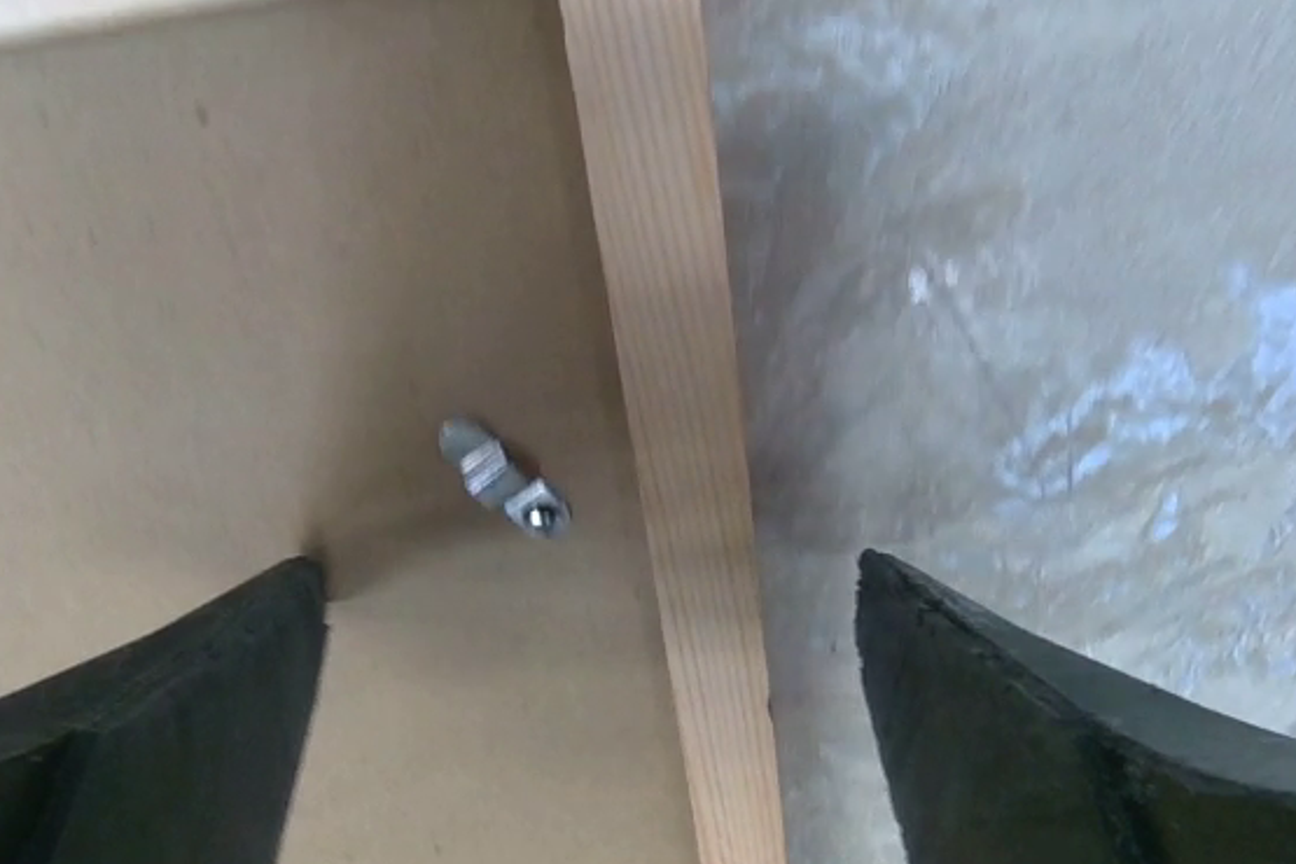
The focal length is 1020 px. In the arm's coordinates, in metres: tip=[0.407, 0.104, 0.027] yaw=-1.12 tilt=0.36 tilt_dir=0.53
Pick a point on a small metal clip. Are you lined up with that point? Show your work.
Small metal clip: pixel (505, 484)
Where the gripper would land: (592, 546)
Error right in the image ≈ -0.013 m
Error up in the image ≈ 0.012 m
Image right, in the arm's axes = (cos(yaw), sin(yaw)) = (cos(-1.12), sin(-1.12)) = (0.436, -0.900)
Image up, in the arm's axes = (-sin(yaw), cos(yaw)) = (0.900, 0.436)
Move = error right * image right + error up * image up = -0.013 * (0.436, -0.900) + 0.012 * (0.900, 0.436) = (0.005, 0.017) m
Target = tip + move = (0.407, 0.104) + (0.005, 0.017) = (0.412, 0.121) m
Length of the move = sqrt(0.005^2 + 0.017^2) = 0.018 m
Lined up (within 0.02 m)? 0.018 < 0.02, so yes
